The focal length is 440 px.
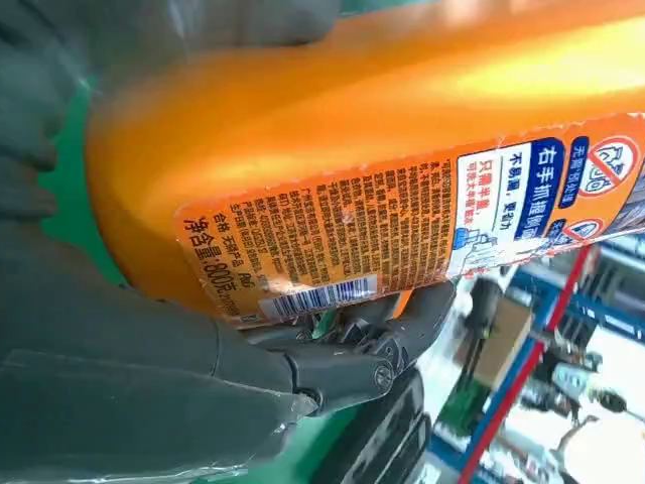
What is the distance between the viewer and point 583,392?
3290mm

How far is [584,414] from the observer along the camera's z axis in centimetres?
333.7

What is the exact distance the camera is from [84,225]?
0.241m

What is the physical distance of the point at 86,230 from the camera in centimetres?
24.3
